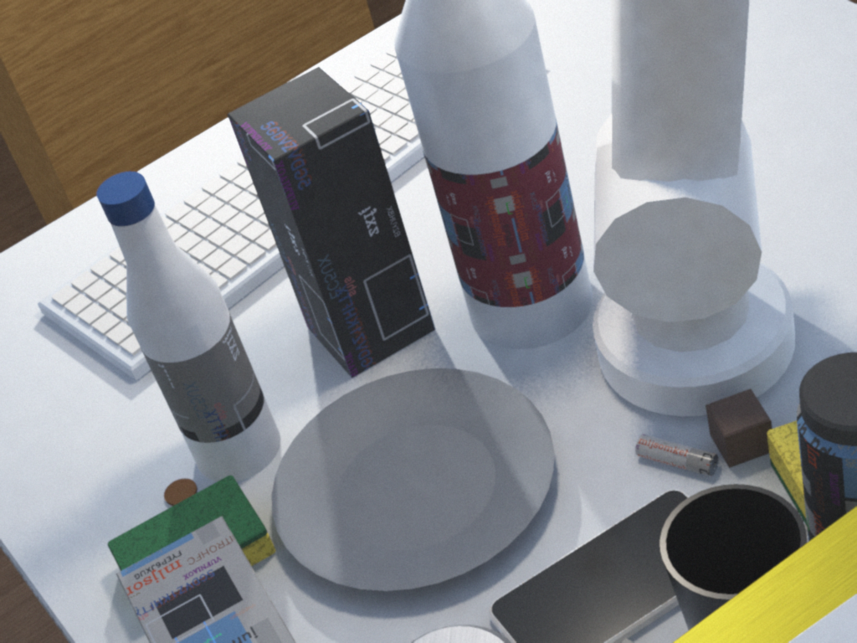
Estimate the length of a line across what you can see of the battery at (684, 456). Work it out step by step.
Actual size ≈ 5.2 cm
Edges: (637, 443), (717, 466)
Size in pixels = √((717 − 637)² + (466 − 443)²) = 83 px
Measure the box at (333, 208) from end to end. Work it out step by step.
Actual size ≈ 20.6 cm
Edges: (286, 82), (389, 355)
Size in pixels = √((389 − 286)² + (355 − 82)²) = 292 px
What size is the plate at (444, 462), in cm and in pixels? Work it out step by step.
Actual size ≈ 18.3 cm
Edges: (284, 543), (541, 415)
Size in pixels = √((541 − 284)² + (543 − 415)²) = 287 px
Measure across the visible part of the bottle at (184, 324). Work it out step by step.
Actual size ≈ 5.8 cm
Edges: (140, 346), (225, 305)
Size in pixels = √((225 − 140)² + (346 − 305)²) = 94 px
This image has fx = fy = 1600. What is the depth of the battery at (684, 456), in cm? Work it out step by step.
Distance from the camera = focal length × actual size ÷ size in pixels = 1600 × 5.2 ÷ 83 = 100.2 cm
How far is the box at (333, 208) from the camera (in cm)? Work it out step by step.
Distance from the camera = focal length × actual size ÷ size in pixels = 1600 × 20.6 ÷ 292 = 112.9 cm
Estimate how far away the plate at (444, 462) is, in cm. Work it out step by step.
Distance from the camera = focal length × actual size ÷ size in pixels = 1600 × 18.3 ÷ 287 = 102.0 cm
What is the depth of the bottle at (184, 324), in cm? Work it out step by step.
Distance from the camera = focal length × actual size ÷ size in pixels = 1600 × 5.8 ÷ 94 = 98.7 cm
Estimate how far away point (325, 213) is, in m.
1.029
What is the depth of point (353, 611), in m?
0.968
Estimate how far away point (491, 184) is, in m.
1.001
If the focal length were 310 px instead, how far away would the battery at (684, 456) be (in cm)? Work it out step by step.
Distance from the camera = focal length × actual size ÷ size in pixels = 310 × 5.2 ÷ 83 = 19.4 cm
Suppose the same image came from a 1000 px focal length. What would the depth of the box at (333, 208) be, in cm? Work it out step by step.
Distance from the camera = focal length × actual size ÷ size in pixels = 1000 × 20.6 ÷ 292 = 70.5 cm
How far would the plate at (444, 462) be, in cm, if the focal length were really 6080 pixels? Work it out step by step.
Distance from the camera = focal length × actual size ÷ size in pixels = 6080 × 18.3 ÷ 287 = 387.7 cm
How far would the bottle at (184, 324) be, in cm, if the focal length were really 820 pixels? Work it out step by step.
Distance from the camera = focal length × actual size ÷ size in pixels = 820 × 5.8 ÷ 94 = 50.6 cm
